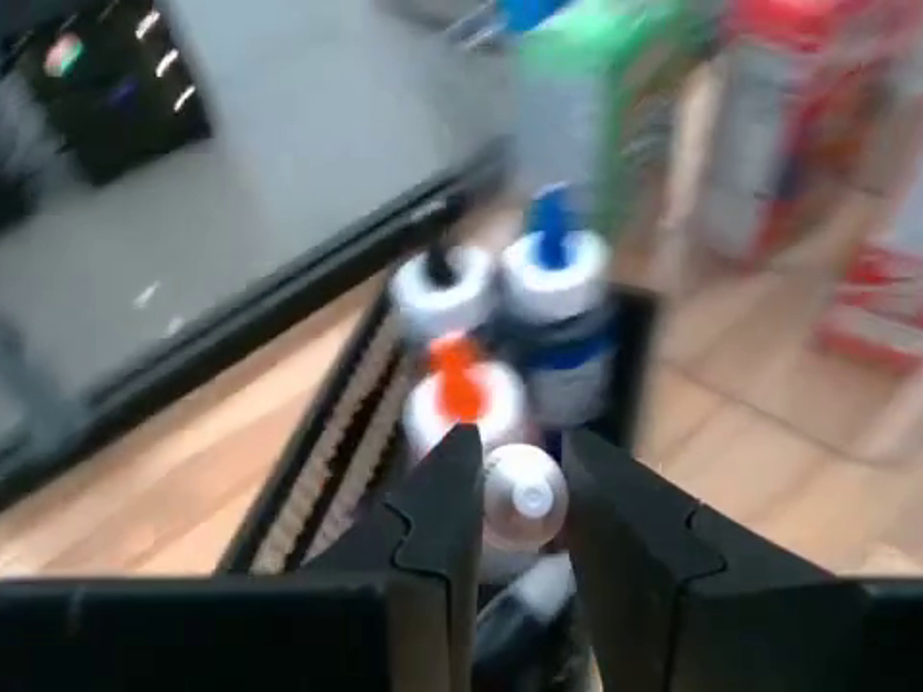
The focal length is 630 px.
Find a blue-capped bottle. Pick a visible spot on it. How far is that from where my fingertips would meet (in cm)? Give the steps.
Where the fingertips would meet: pixel (524, 460), depth ~ 11.0 cm
Blue-capped bottle: pixel (552, 266), depth ~ 18.6 cm
Ahead = object depth - fingertip depth = 18.6 - 11.0 = 7.6 cm
Right of the fingertips ~ 1.5 cm
Down from the fingertips ~ -4.4 cm
Distance = sqrt(ahead**2 + right**2 + down**2) = sqrt(7.6**2 + 1.5**2 + (-4.4)**2) = 8.9 cm
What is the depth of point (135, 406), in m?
0.28
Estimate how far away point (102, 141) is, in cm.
196.4
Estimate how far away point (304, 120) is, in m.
2.13
